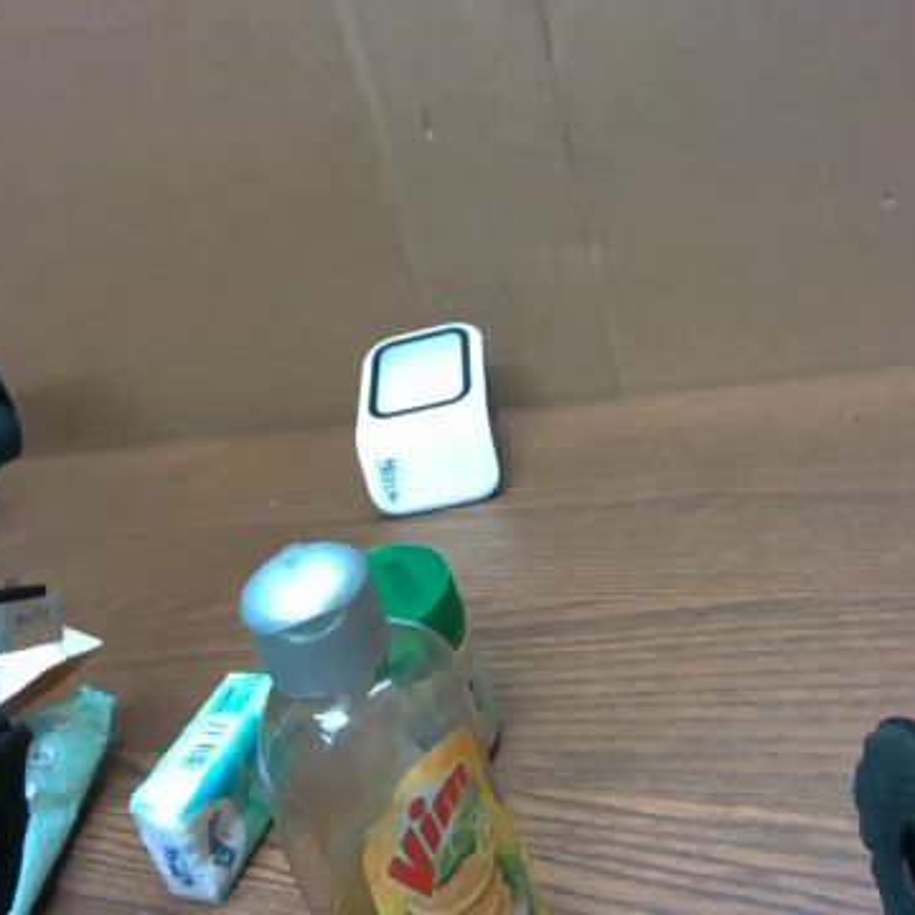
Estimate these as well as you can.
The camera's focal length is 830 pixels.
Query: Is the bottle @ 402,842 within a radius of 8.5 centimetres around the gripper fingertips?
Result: no
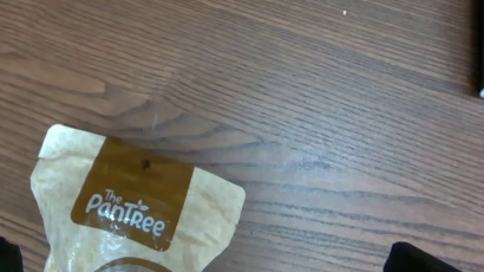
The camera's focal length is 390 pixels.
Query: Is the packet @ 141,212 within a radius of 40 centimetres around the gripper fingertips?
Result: yes
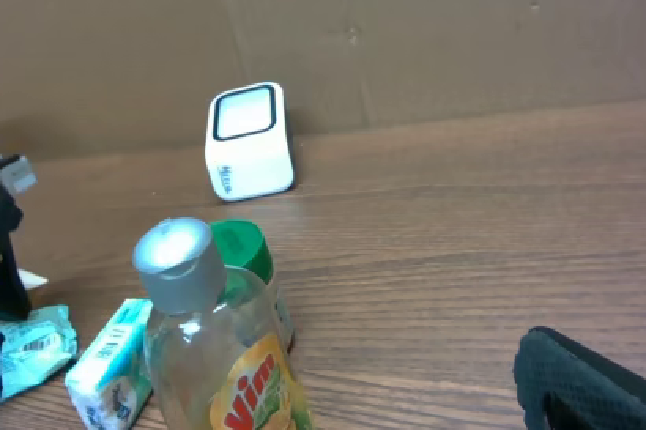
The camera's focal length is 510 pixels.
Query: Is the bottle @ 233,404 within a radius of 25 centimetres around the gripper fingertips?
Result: yes
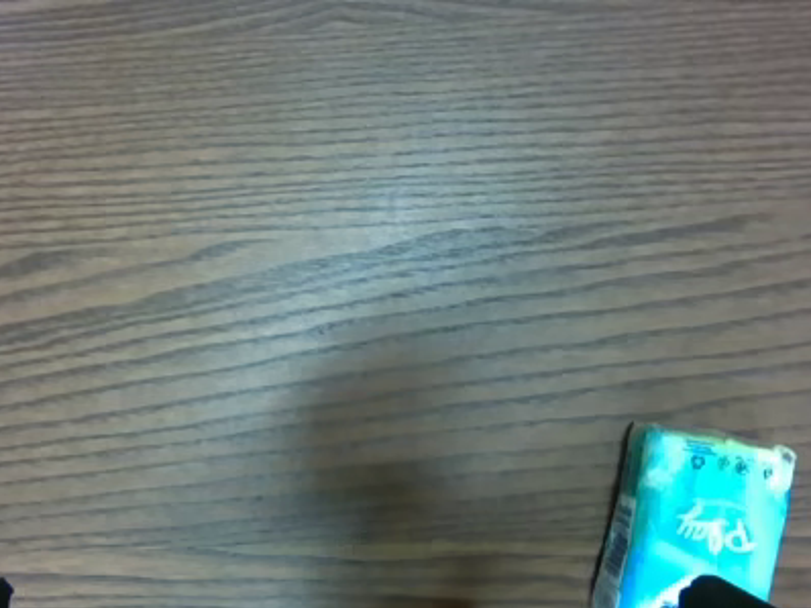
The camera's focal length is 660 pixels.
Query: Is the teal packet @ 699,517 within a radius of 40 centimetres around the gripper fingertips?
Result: yes
